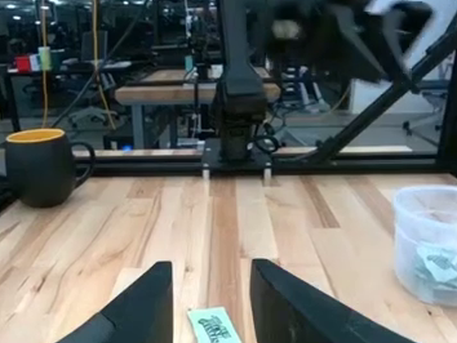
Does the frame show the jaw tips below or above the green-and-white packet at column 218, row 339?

The jaw tips appear above the green-and-white packet at column 218, row 339 in the frame.

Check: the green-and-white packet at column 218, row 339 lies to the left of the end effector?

No.

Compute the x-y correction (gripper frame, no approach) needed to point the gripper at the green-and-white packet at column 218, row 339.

It's 0.023 m to the right and 0.169 m down.

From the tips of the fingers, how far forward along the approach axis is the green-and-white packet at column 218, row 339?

Looks like 0.194 m.

